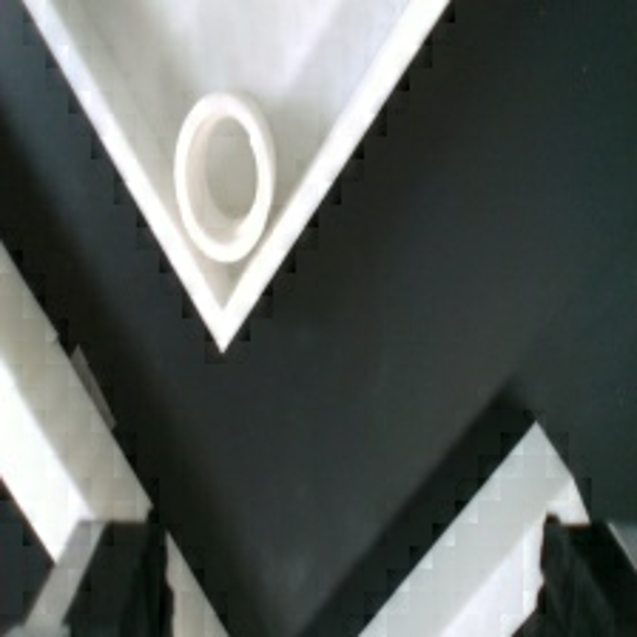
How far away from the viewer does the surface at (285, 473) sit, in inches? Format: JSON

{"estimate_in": 7.9}

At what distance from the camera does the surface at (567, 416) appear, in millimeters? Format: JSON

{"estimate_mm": 203}

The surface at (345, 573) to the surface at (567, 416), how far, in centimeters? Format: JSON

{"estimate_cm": 10.8}

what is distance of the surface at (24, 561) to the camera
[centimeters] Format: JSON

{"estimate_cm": 20.6}

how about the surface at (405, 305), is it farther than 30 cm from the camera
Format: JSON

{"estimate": false}

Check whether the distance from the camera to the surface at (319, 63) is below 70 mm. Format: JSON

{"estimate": false}

